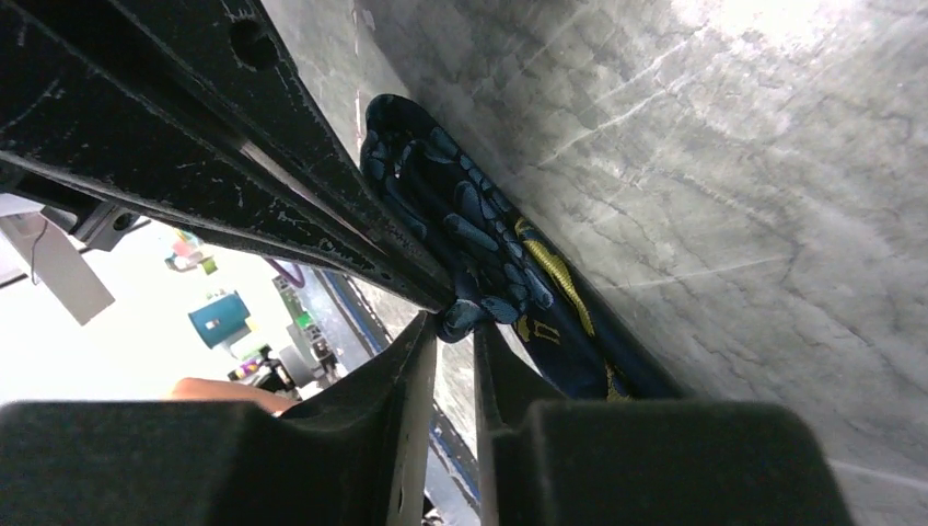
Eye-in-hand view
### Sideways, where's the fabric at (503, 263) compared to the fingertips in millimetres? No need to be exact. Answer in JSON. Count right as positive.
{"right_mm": 14}

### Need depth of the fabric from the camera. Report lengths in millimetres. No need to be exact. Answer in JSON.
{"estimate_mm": 131}

